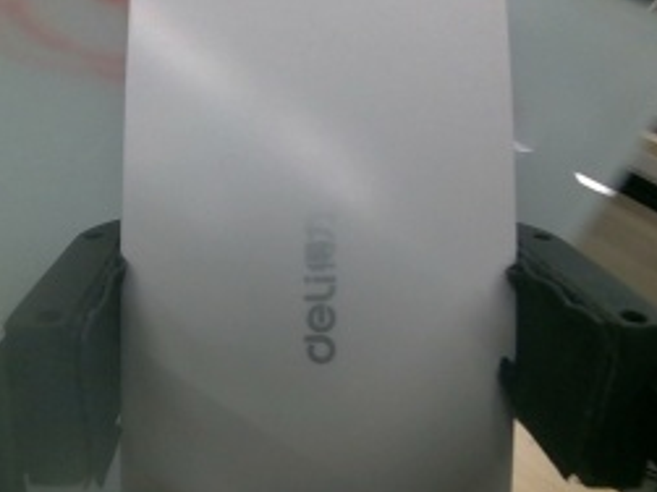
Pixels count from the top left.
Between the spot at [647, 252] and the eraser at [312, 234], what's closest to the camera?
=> The eraser at [312, 234], by the look of it.
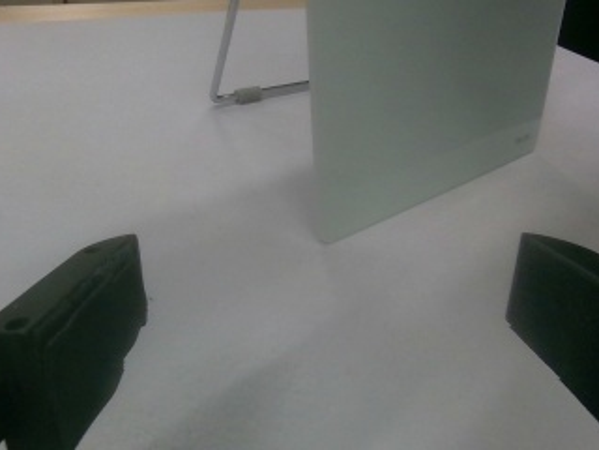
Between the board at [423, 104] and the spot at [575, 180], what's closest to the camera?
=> The board at [423, 104], by the look of it.
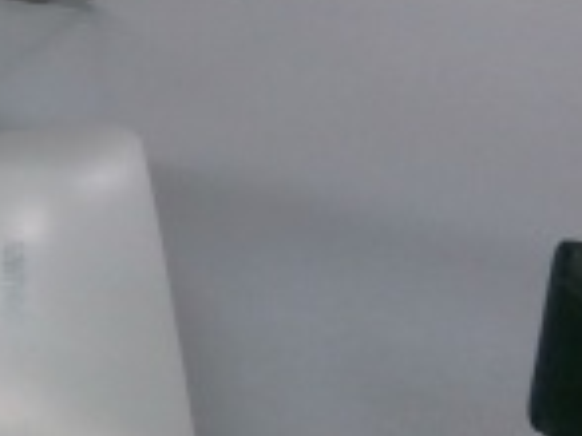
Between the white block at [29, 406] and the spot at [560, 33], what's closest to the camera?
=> The white block at [29, 406], by the look of it.
